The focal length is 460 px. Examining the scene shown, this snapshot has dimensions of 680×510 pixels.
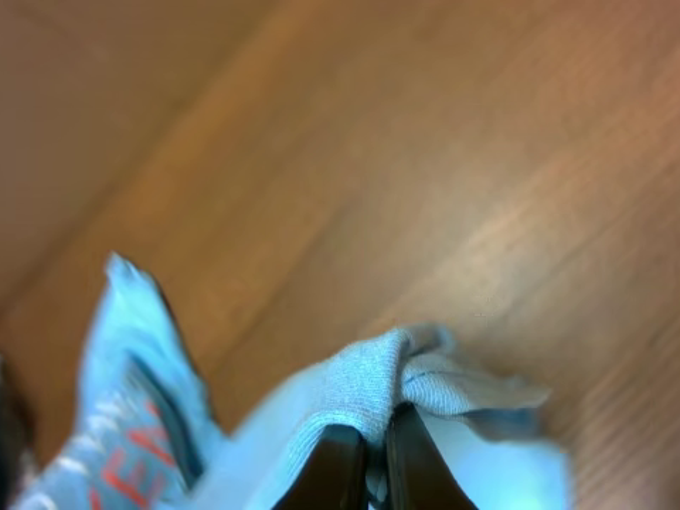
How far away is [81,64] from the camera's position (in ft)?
1.587

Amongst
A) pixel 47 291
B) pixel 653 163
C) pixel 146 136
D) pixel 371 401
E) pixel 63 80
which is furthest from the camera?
pixel 47 291

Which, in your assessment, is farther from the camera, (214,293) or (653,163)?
(214,293)

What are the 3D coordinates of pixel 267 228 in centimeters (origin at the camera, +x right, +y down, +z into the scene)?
(-8.2, -3.0, 53.4)

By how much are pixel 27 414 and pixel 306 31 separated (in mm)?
624

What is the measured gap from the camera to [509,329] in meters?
0.409

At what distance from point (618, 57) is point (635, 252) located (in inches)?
7.19

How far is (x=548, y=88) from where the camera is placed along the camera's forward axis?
424 millimetres

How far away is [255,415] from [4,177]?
1.250ft

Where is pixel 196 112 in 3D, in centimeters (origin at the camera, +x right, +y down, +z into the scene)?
(-18.3, -18.3, 60.3)

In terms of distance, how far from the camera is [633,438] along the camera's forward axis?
0.357 meters

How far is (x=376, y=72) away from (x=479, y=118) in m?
0.130

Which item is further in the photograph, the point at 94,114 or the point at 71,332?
the point at 71,332

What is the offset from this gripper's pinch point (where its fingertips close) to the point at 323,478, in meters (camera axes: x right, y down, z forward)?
(-0.009, -0.005, -0.034)

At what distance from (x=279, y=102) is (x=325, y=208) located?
149mm

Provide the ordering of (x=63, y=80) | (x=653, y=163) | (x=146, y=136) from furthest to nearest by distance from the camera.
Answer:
(x=146, y=136)
(x=63, y=80)
(x=653, y=163)

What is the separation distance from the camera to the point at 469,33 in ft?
1.523

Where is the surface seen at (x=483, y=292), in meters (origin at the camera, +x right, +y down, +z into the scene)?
(0.136, 0.035, 0.423)

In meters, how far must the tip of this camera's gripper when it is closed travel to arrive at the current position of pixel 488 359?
0.349

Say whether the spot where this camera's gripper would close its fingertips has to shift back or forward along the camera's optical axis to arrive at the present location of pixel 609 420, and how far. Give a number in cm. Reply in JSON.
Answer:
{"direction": "forward", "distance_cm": 27.2}

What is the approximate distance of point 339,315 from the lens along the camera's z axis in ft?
1.583

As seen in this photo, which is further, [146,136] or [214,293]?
[146,136]

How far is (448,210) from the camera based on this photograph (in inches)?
17.63

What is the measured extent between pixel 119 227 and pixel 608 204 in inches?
22.88

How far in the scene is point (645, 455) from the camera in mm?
353

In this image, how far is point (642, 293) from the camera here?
368 mm

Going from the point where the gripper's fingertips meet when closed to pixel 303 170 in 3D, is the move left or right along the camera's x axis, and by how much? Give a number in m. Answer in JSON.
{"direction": "left", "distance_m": 0.046}
